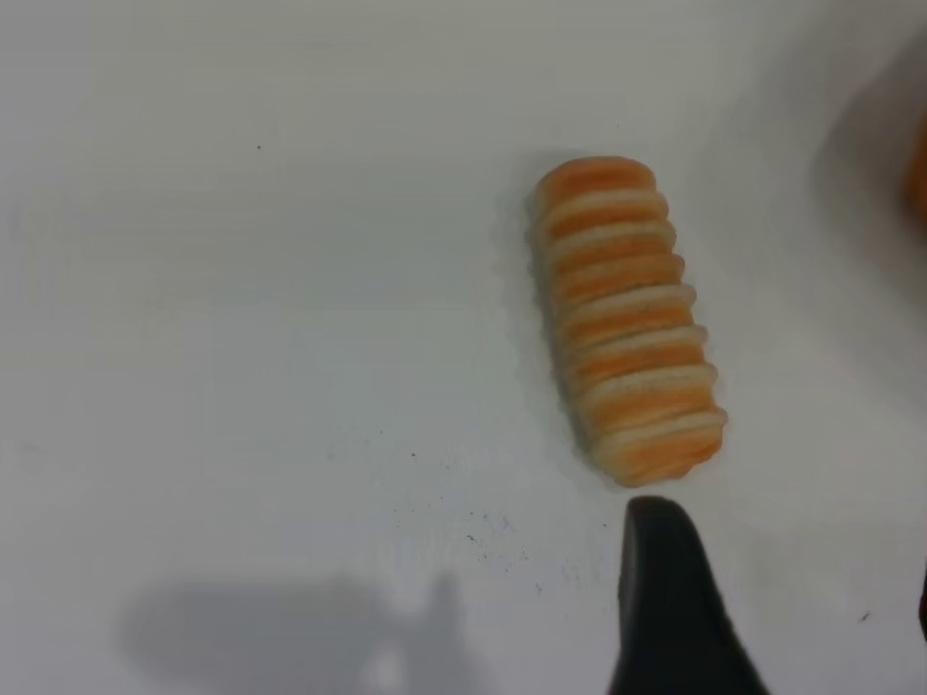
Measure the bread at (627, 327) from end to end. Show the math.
Physical size ≈ 12.1 cm
Edges: (585, 159), (665, 478)
Size in pixels = √((665 − 585)² + (478 − 159)²) = 329 px
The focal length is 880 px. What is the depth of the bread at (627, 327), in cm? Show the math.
Distance from the camera = focal length × physical size / size in pixels = 880 × 12.1 / 329 = 32.4 cm
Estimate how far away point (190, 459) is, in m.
0.319
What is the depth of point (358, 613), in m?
0.312
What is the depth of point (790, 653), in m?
0.337
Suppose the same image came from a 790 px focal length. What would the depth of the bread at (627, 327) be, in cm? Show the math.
Distance from the camera = focal length × physical size / size in pixels = 790 × 12.1 / 329 = 29.1 cm
